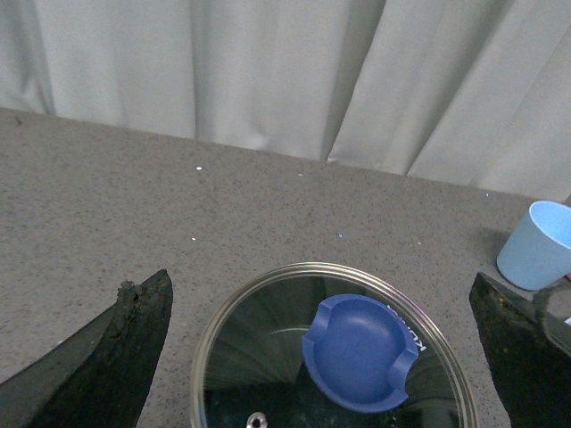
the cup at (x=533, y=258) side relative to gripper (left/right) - Right.
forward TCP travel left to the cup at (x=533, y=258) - 0.230 m.
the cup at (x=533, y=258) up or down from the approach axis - Down.
